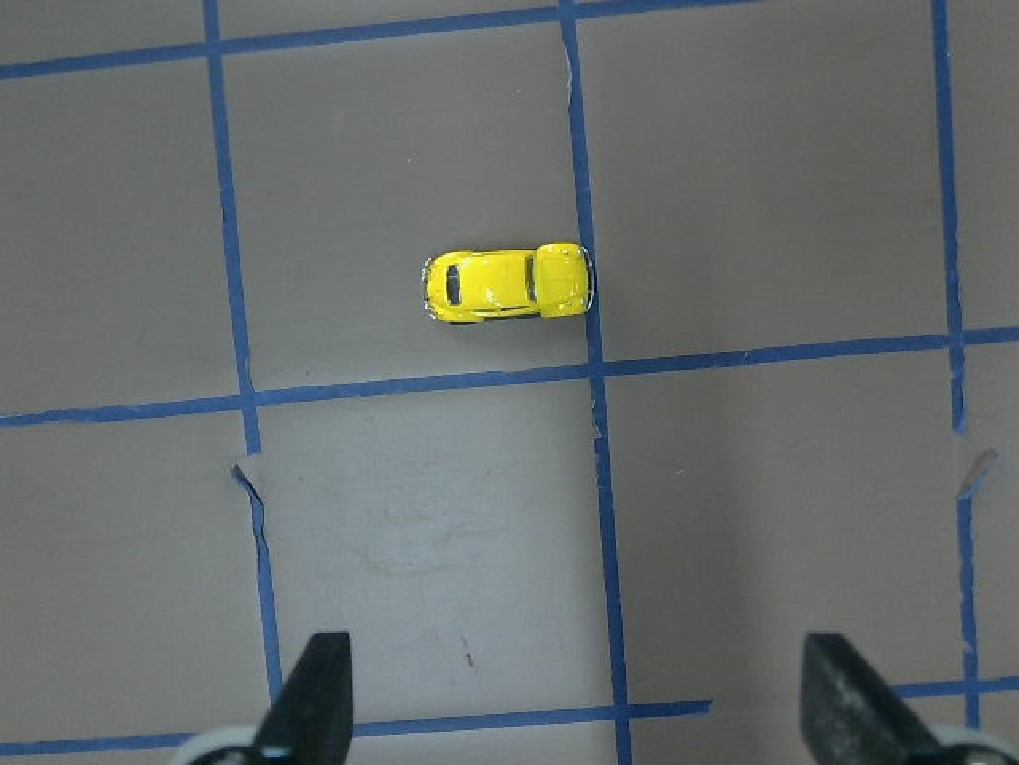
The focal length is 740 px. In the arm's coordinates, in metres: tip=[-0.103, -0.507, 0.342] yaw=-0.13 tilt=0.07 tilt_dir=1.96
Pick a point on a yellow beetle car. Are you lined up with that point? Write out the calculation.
Yellow beetle car: at (472, 287)
Spot straight below the gripper: (550, 446)
Error right in the picture ≈ -0.048 m
Error up in the picture ≈ 0.105 m
Picture right, in the arm's axes = (cos(yaw), sin(yaw)) = (cos(-0.13), sin(-0.13)) = (0.992, -0.130)
Picture up, in the arm's axes = (-sin(yaw), cos(yaw)) = (0.130, 0.992)
Move = error right × picture right + error up × picture up = -0.048 × (0.992, -0.130) + 0.105 × (0.130, 0.992) = (-0.034, 0.110) m
Goal = tip + move = (-0.103, -0.507) + (-0.034, 0.110) = (-0.137, -0.397) m
Distance to move = √((-0.034)² + 0.110²) = 0.115 m
Lined up (within 0.02 m)? 0.115 ≥ 0.02, so no
